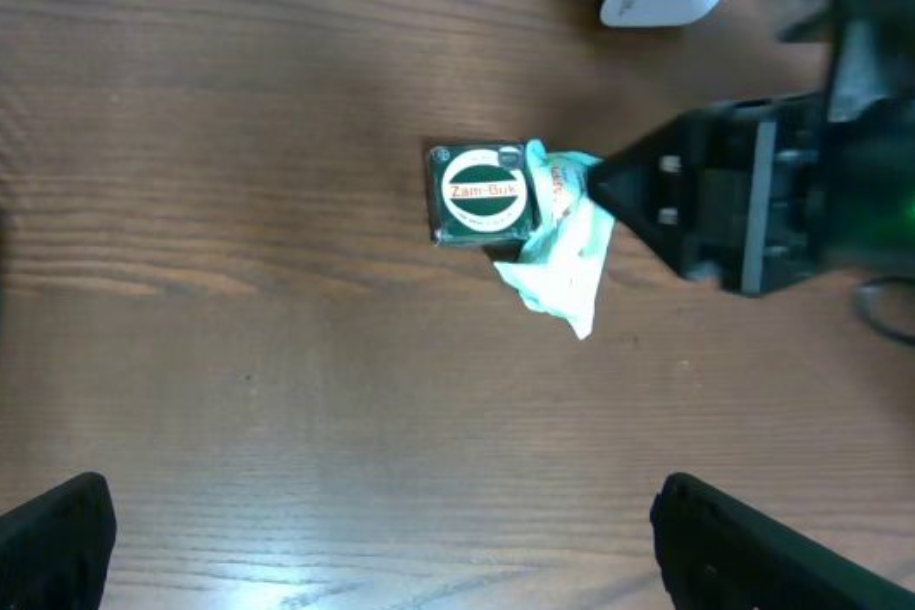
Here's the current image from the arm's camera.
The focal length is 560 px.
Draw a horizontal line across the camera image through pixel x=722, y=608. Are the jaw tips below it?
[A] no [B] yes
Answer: A
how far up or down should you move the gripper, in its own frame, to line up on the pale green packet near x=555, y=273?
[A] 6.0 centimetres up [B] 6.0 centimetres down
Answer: B
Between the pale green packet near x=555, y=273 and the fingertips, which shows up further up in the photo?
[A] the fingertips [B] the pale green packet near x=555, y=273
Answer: B
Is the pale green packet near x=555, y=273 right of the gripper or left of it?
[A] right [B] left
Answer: A
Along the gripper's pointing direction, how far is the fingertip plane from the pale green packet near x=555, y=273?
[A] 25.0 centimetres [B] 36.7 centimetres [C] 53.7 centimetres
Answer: A
